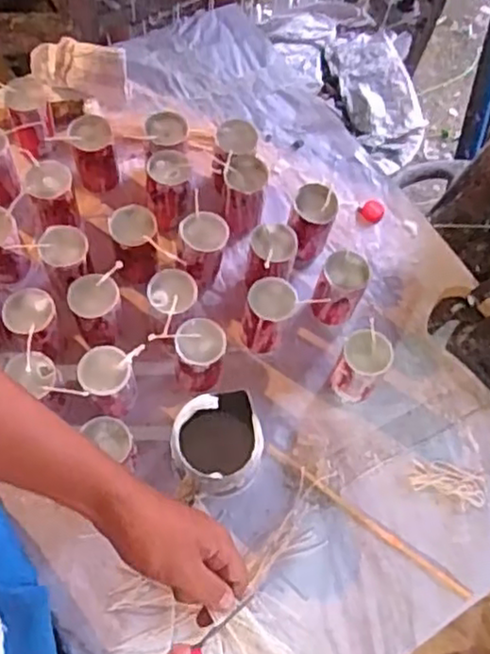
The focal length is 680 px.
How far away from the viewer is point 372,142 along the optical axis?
3.440 ft

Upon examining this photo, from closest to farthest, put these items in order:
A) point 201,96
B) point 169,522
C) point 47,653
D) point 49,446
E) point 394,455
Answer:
point 49,446 < point 169,522 < point 47,653 < point 394,455 < point 201,96

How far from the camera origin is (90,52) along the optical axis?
84.1cm

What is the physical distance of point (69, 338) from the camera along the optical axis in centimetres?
76.3

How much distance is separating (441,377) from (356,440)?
12.8cm

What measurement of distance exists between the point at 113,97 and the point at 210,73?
146 mm

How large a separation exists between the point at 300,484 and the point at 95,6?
654 millimetres

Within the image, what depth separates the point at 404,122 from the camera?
3.545 feet

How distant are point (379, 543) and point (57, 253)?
447 mm

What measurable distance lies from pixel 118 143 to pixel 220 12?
0.289 metres

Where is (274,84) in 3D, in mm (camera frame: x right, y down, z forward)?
(40, -333, 931)

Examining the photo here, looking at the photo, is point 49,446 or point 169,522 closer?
point 49,446

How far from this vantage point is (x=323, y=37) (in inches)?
44.13

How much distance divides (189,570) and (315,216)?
1.386ft

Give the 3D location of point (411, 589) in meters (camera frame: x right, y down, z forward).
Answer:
(0.167, 0.264, 0.682)

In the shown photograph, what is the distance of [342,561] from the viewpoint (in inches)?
27.01

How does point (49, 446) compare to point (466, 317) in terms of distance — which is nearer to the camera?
point (49, 446)

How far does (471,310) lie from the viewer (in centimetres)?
79.0

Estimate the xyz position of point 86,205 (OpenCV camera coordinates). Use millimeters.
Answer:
(-193, -148, 820)

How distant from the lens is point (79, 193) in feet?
2.690

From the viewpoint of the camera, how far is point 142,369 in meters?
0.749

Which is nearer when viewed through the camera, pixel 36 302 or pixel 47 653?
pixel 47 653

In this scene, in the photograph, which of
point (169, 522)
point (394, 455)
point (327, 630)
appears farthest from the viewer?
point (394, 455)
